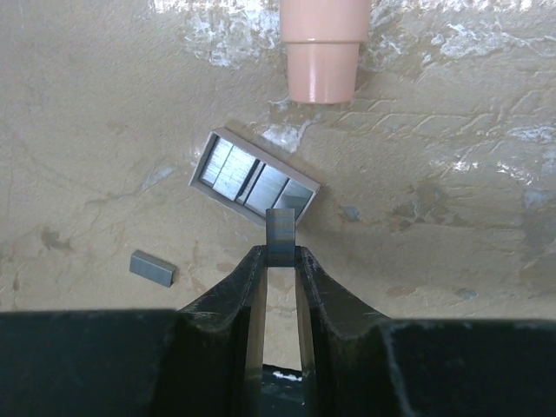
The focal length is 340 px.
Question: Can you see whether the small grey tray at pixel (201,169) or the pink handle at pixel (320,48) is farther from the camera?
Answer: The small grey tray.

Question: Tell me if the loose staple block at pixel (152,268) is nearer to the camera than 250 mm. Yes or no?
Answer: yes

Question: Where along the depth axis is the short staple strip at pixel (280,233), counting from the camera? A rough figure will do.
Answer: The short staple strip at pixel (280,233) sits about 149 mm away.

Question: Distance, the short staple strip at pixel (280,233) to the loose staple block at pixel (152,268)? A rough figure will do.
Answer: About 92 mm apart.

